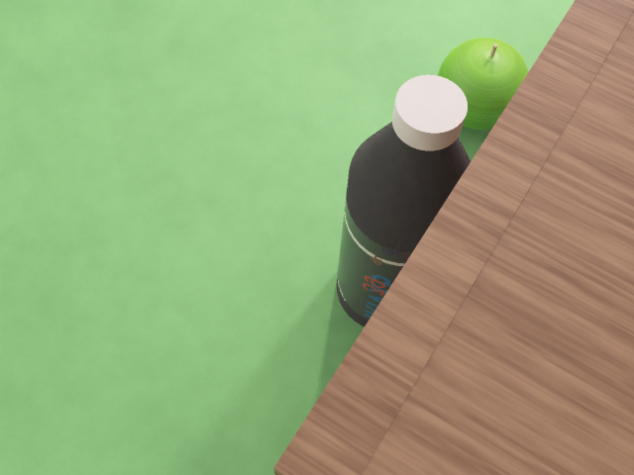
### Give me the direct distance from the point at (x=499, y=25) to the bottle at (x=398, y=189). I need it in centimeters.
31.0

### Along the viewing direction, how far away is the bottle at (x=398, y=189) (centimeters)?
33.3

### Tell me the distance from the camera to the point at (x=468, y=66). I need it in centimeters.
49.4

